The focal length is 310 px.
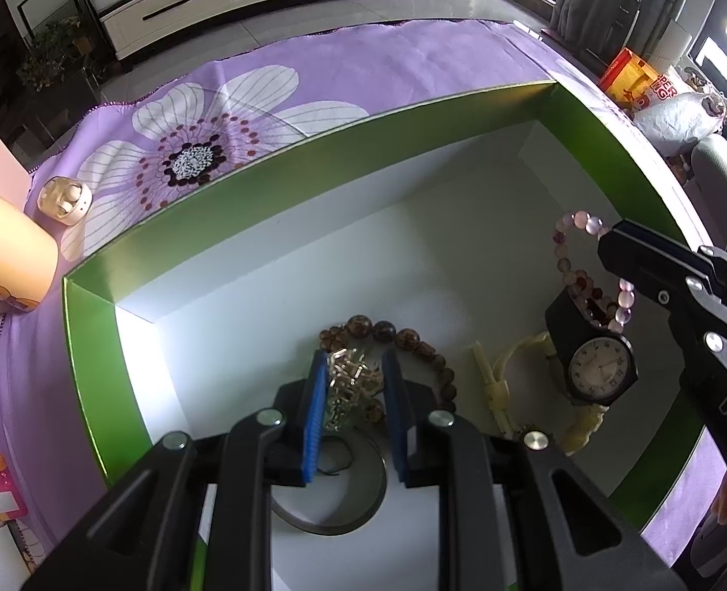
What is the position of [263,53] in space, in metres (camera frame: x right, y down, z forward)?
(-0.099, -0.242, 0.234)

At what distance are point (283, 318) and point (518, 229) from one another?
15.0 cm

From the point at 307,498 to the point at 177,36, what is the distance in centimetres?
176.7

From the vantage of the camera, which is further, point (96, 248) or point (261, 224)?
point (96, 248)

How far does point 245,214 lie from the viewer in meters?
0.116

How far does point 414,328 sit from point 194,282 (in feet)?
0.366

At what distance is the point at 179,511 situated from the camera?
49 millimetres

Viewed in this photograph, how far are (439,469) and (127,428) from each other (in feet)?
0.352

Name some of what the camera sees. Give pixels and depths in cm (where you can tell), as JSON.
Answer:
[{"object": "brown bead bracelet", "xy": [404, 338]}, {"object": "dark ring-shaped bangle", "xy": [368, 505]}, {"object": "pale yellow bracelet", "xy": [497, 378]}, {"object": "green box", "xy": [97, 323], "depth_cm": 9.4}, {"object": "watch", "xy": [600, 369], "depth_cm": 10.0}]

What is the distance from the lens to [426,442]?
76 millimetres

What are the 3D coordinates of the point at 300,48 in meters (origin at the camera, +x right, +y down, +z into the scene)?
(-0.061, -0.247, 0.239)

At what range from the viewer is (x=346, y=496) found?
5.02 inches

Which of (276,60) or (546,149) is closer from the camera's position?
(546,149)

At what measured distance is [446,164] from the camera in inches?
6.46

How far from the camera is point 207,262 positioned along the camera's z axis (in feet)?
0.424

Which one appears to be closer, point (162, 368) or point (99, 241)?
point (162, 368)

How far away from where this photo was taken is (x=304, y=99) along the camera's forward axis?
0.692 ft

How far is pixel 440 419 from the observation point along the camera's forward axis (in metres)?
0.080
